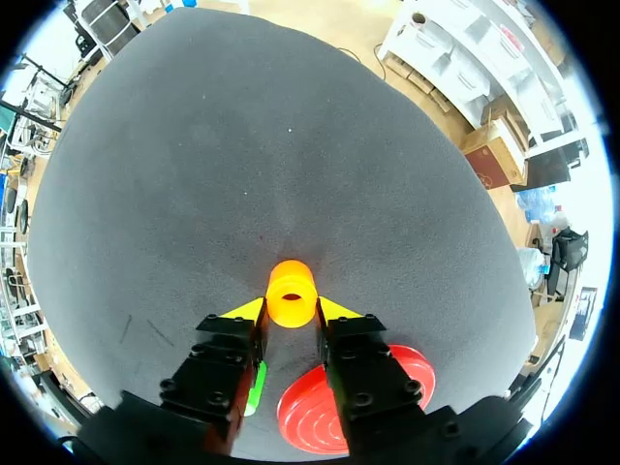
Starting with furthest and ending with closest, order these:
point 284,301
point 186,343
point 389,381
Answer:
1. point 186,343
2. point 284,301
3. point 389,381

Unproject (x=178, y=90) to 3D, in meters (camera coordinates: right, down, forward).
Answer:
(-0.123, -0.140, 0.149)

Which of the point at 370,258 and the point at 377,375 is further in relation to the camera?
the point at 370,258

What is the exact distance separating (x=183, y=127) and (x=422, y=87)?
1.46 metres

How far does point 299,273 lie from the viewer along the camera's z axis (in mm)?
128

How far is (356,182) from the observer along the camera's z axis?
0.505 feet

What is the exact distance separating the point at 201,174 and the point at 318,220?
10.1cm

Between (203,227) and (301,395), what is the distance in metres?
0.16

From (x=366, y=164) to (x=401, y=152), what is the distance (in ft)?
0.13

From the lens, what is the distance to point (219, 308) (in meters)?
0.15

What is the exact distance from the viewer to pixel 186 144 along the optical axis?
0.490 feet

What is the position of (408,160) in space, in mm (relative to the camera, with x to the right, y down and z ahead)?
(97, -58, 156)

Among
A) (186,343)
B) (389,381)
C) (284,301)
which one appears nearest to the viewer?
(389,381)

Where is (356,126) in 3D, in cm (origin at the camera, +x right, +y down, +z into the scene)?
(4.9, -8.5, 15.6)

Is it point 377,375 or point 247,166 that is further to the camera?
point 247,166

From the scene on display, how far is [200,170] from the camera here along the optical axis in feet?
0.49

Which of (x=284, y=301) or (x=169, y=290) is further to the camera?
(x=169, y=290)

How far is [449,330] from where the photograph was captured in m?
0.15

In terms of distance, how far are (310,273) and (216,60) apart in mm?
232

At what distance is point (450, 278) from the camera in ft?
0.51

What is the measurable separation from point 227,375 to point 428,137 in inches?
9.29

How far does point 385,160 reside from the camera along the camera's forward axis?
156mm

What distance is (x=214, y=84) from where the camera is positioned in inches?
5.97
